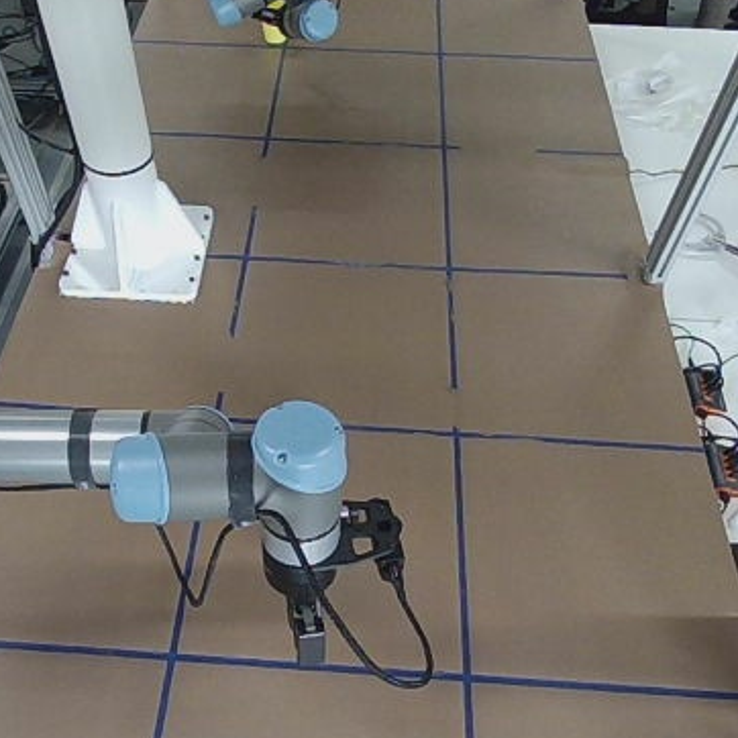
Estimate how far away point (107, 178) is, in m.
1.281
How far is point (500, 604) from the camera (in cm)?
106.7
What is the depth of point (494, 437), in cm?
123.6
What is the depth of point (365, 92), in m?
1.831
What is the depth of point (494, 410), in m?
1.265
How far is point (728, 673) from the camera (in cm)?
100.9
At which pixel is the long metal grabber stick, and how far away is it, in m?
(710, 233), 1.689 m
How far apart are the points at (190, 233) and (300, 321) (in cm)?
28.6
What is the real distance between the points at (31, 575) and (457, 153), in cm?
127.1
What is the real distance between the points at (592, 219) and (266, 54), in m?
0.966
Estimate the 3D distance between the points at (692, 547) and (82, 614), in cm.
89.5
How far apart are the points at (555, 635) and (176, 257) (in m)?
0.964
